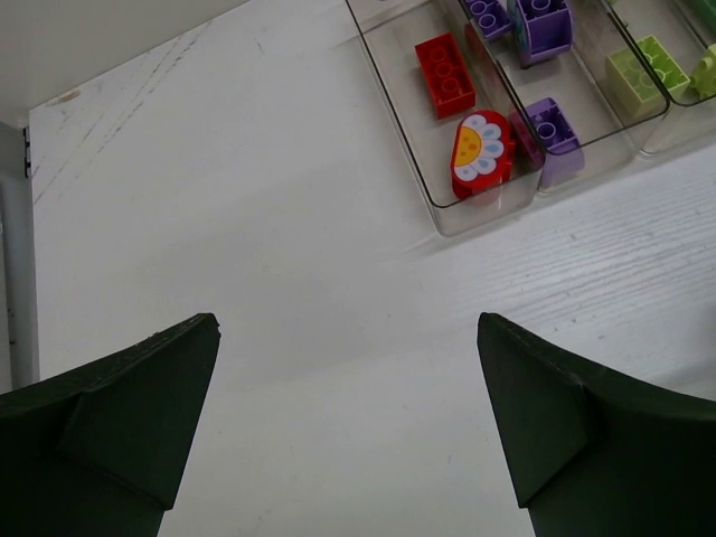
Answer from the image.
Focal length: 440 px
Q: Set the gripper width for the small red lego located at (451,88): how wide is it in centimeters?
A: approximately 3.3 cm
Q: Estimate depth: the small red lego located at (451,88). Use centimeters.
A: approximately 35.4 cm
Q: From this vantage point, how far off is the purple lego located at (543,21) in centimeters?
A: approximately 31.9 cm
